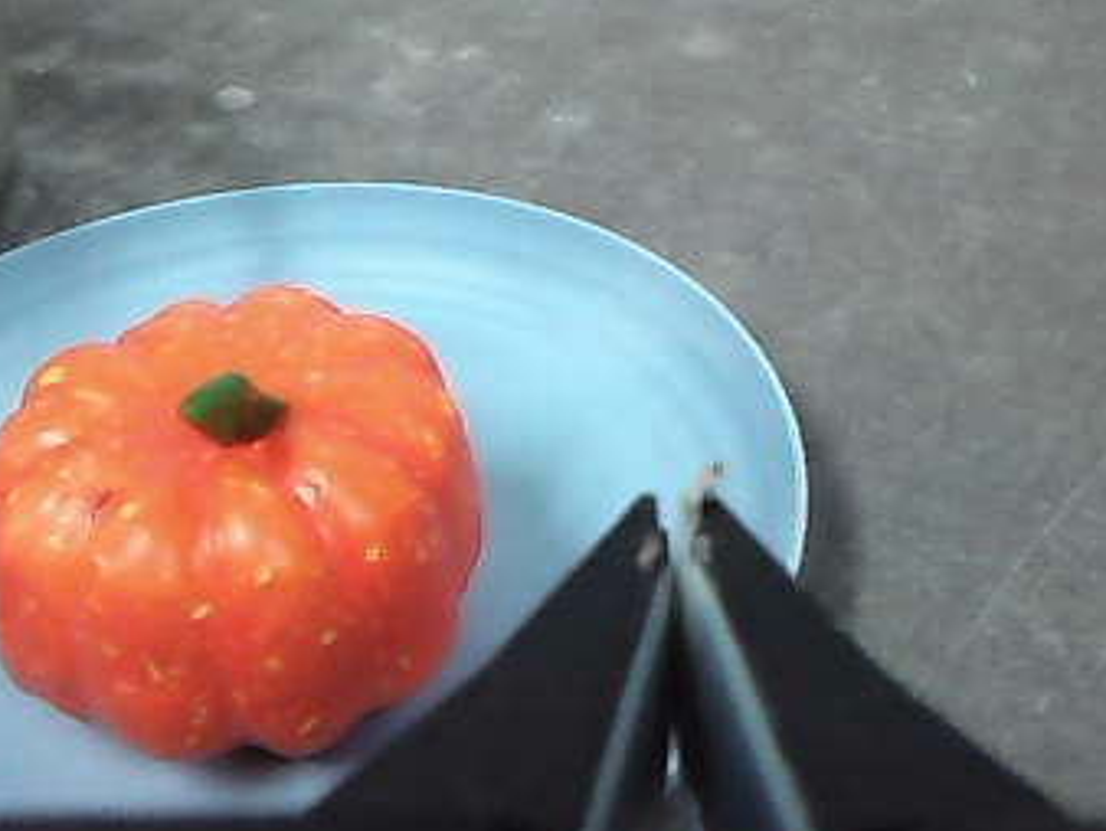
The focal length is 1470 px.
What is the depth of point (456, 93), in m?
0.443
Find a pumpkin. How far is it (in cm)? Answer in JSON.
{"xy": [233, 528], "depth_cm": 21.9}
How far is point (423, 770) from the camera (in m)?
0.082
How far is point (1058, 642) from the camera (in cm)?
27.1
